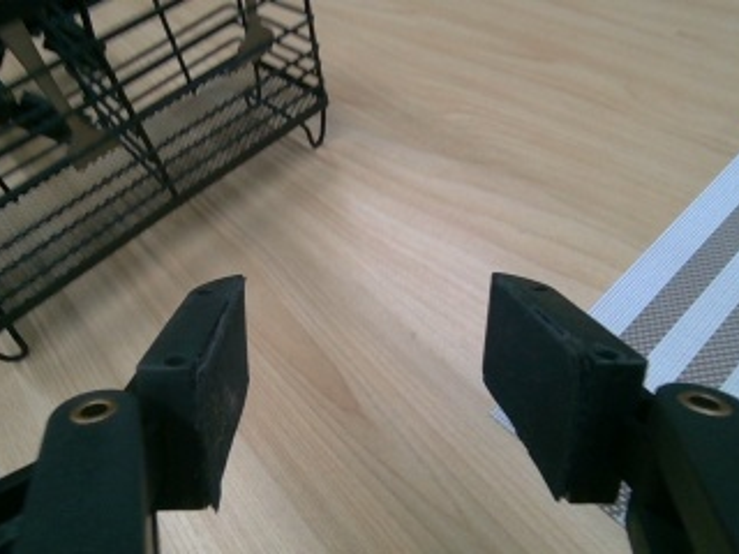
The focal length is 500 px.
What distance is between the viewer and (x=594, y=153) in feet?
0.843

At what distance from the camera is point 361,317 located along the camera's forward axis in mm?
213

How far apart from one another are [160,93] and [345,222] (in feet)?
0.621

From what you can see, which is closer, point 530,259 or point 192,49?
point 530,259

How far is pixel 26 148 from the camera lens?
12.10 inches

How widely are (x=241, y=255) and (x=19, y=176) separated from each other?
0.566ft

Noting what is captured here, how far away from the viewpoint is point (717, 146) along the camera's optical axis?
9.89 inches

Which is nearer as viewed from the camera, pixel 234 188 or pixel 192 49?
pixel 234 188

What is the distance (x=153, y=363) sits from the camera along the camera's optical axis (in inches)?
2.67

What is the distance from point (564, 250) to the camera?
0.734 feet

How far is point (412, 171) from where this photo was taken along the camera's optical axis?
26.2 centimetres

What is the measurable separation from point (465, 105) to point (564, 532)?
21.9cm

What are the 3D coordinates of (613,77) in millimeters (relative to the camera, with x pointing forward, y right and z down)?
(291, 135, -112)

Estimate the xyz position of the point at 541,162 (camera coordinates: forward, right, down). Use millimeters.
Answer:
(257, 85, -57)

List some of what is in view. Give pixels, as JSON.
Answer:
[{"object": "basket", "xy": [72, 151]}]

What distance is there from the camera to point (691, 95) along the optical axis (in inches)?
10.80

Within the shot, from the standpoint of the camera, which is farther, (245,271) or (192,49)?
(192,49)

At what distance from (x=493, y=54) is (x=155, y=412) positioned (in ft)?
1.030
